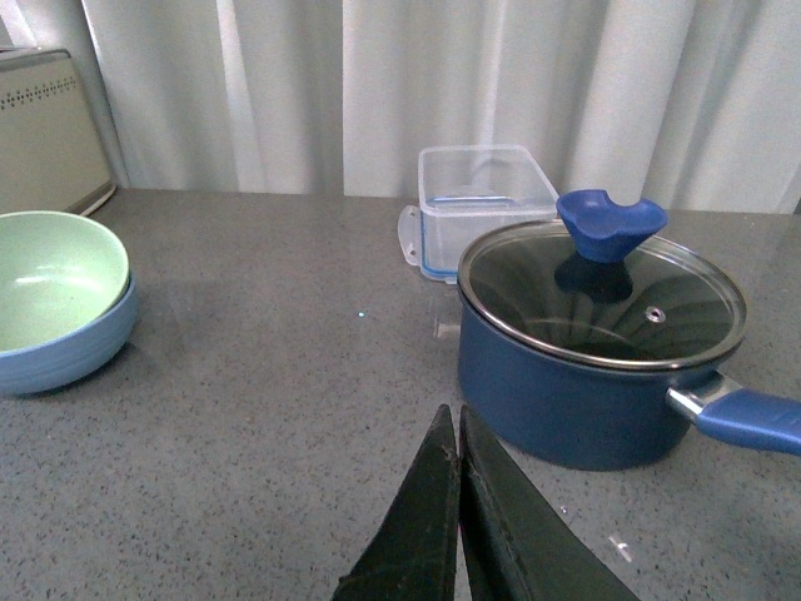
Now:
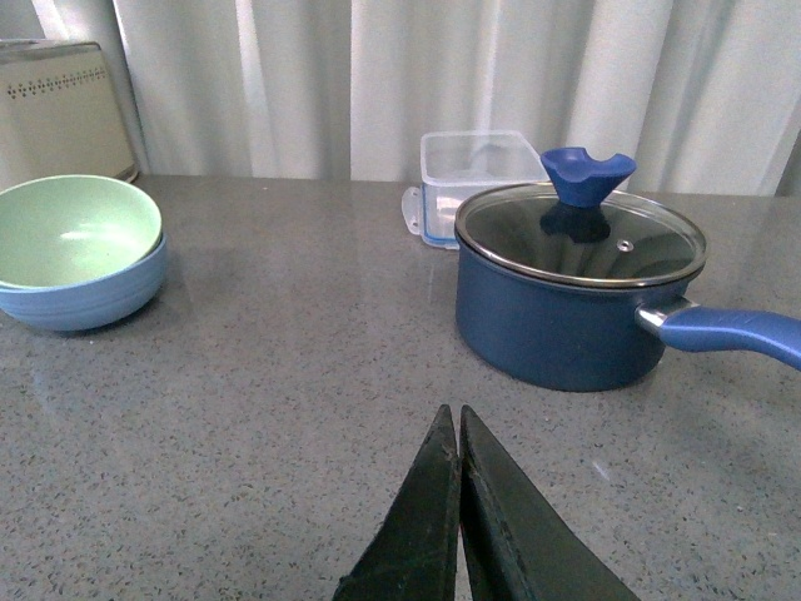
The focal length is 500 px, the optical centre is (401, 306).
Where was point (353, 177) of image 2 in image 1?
[346, 191]
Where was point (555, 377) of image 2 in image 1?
[571, 456]
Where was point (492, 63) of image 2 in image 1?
[496, 72]
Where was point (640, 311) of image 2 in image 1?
[671, 391]
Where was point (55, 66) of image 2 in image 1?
[17, 78]
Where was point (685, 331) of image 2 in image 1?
[729, 427]
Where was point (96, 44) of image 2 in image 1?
[66, 51]
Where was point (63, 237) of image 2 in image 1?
[19, 281]
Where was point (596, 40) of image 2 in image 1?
[608, 48]
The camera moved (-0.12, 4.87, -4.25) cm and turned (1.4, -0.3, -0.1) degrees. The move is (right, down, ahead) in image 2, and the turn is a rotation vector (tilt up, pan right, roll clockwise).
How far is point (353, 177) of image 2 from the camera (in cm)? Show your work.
In image 1: (346, 191)
Lens distortion: small
With the camera's turn undone = (346, 191) rotated by (-1.4, 0.3, 0.1) degrees = (349, 204)
Shift in y = 204 - 177 = 27 px
Pixels from centre = 204 - 306 = -102 px
Depth = (focal length × move down - pixels from centre × move ahead) / shift = (500 × 4.87 - (-102) × (-4.25)) / 27 = (2435 - 433.5) / 27 = 2001.5 / 27 = 74.1 cm
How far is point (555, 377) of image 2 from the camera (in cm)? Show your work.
In image 1: (571, 456)
Lens distortion: small
With the camera's turn undone = (571, 456) rotated by (-1.4, 0.3, 0.1) degrees = (575, 470)
Shift in y = 470 - 377 = 93 px
Pixels from centre = 470 - 306 = 164 px
Depth = (focal length × move down - pixels from centre × move ahead) / shift = (500 × 4.87 - 164 × (-4.25)) / 93 = (2435 - (-697)) / 93 = 3132 / 93 = 33.7 cm
